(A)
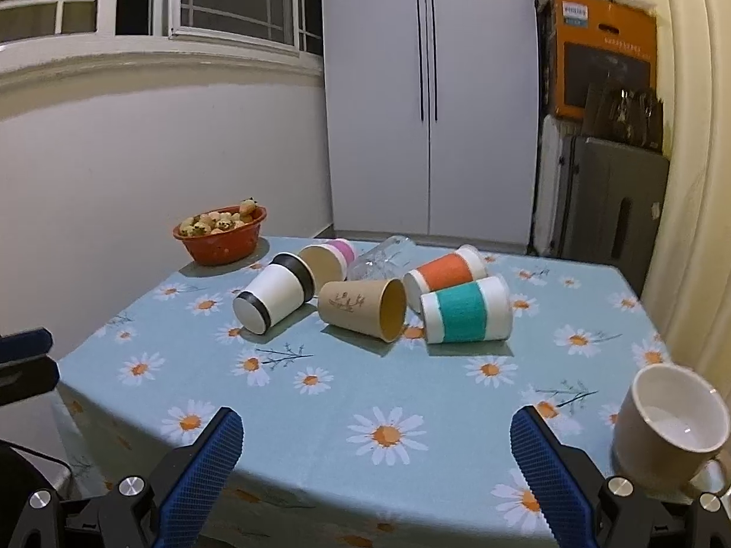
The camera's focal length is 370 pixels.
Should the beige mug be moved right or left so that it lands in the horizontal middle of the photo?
left
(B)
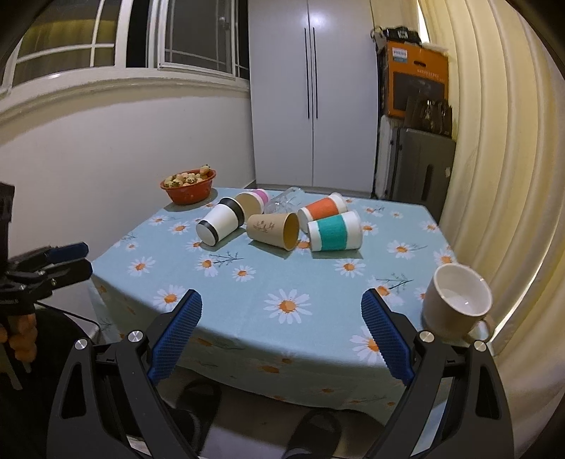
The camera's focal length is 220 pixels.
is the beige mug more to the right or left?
right
